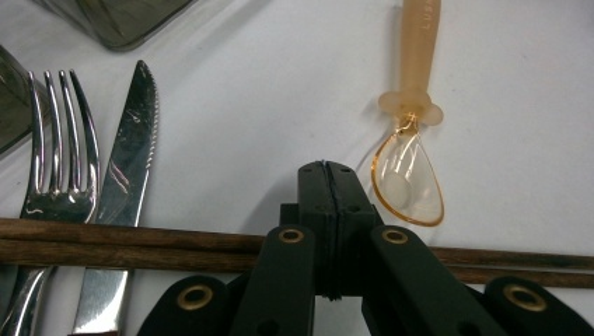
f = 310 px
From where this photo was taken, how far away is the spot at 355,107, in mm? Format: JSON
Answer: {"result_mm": 134}
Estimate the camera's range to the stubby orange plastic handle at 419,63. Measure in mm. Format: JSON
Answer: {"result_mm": 133}
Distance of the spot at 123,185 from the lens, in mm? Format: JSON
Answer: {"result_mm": 110}
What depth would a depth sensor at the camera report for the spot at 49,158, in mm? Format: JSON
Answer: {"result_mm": 112}
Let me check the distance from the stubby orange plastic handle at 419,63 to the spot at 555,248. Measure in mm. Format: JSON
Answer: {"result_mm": 90}
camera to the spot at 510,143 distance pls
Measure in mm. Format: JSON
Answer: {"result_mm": 132}
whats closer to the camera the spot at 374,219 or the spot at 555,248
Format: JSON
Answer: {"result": "spot at 374,219"}
